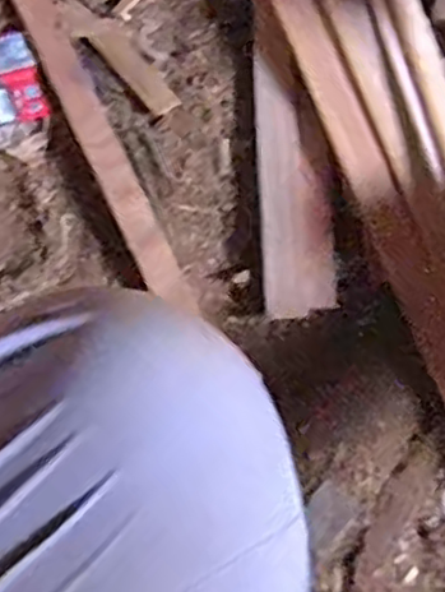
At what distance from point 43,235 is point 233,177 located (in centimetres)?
16.1

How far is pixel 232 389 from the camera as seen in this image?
0.397 metres

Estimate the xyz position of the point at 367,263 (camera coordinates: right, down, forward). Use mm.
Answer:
(115, -26, 621)

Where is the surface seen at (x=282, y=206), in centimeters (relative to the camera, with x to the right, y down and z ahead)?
(4.9, -7.3, 63.9)

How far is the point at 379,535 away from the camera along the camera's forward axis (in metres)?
0.583

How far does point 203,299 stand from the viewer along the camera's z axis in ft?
2.080

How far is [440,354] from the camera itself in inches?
23.57

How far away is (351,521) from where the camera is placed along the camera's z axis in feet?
1.926

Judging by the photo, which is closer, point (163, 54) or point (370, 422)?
point (370, 422)

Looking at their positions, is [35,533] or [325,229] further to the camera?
[325,229]

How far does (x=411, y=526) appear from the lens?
22.94 inches

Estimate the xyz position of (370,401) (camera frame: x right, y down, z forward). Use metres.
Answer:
(0.112, 0.078, 0.604)

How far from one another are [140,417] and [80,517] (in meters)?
0.045

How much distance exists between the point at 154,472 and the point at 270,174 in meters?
0.342

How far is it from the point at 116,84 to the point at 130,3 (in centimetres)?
8.5

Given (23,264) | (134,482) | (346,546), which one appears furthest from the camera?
(23,264)

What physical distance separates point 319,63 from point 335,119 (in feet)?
0.178

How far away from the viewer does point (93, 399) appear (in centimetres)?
35.7

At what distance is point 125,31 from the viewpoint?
27.14 inches

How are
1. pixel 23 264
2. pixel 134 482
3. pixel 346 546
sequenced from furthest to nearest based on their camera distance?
pixel 23 264 > pixel 346 546 > pixel 134 482

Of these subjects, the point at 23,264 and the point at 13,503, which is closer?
the point at 13,503

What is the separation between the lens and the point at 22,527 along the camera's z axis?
355mm

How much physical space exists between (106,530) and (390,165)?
387mm
